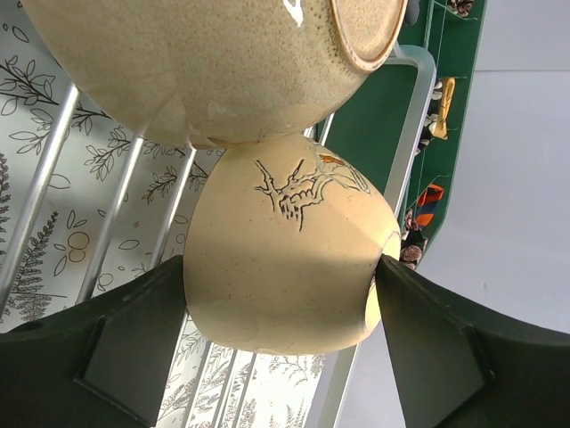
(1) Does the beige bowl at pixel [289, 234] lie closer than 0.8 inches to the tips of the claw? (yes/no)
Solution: No
